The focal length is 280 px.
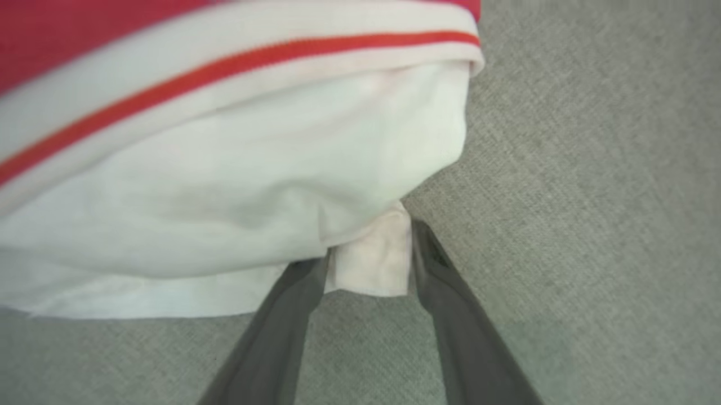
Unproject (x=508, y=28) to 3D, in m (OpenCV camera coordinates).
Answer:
(0.047, -0.054, 0.084)

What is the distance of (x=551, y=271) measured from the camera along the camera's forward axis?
9.6 centimetres

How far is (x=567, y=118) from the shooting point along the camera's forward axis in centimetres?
8.9

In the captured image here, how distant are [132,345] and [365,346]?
0.09 m

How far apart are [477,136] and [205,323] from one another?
113 mm

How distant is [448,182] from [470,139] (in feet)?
0.05

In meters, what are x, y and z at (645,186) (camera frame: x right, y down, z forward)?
(0.101, -0.005, 0.094)

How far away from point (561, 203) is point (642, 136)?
3.7 centimetres

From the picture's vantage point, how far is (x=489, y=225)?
0.304 feet

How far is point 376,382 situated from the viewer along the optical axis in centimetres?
10.1

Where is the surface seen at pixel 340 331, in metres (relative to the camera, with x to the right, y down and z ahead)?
(-0.007, 0.046, 0.097)

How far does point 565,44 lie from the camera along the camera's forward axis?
0.09 m

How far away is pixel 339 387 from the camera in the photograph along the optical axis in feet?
0.33

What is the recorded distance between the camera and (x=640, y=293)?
99mm

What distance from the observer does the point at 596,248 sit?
0.314ft

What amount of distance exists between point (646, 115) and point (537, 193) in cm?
4.8

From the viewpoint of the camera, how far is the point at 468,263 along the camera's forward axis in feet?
0.31

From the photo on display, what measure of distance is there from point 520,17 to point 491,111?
3.0 cm
